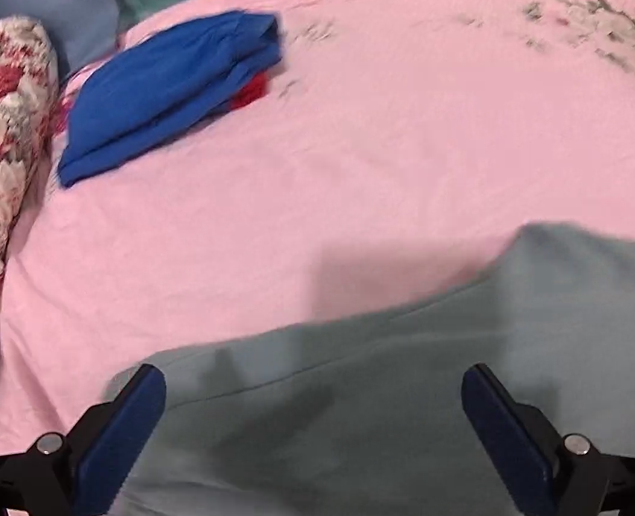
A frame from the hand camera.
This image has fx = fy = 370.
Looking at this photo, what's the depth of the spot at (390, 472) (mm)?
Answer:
Depth: 142 mm.
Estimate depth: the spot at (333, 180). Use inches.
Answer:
About 9.9 in from the camera.
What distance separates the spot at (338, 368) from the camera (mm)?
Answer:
Roughly 168 mm from the viewpoint.
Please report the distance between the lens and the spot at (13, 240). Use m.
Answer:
The spot at (13, 240) sits about 0.294 m away.
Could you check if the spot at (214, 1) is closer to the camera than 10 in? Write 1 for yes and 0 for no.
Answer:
0
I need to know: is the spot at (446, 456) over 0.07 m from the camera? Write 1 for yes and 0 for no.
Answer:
1
